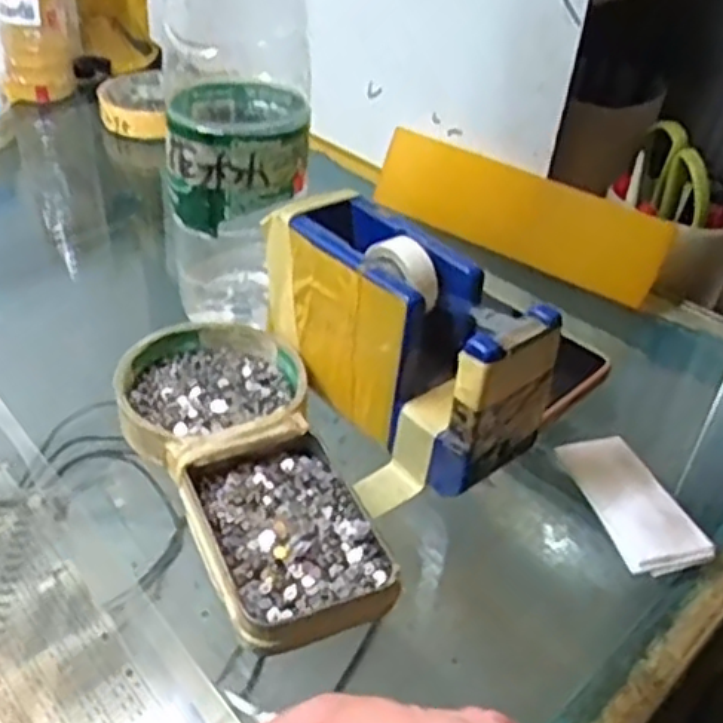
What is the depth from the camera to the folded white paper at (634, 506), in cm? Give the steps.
Opposite edges: (572, 443), (683, 570)
Actual span parallel to the image plane ≈ 7.1 cm
Span in pixels = √((683 − 572)² + (570 − 443)²) = 169 px
Focal length ≈ 850 px
Distance = focal length × actual span / span in pixels = 850 × 7.1 / 169 = 35.7 cm
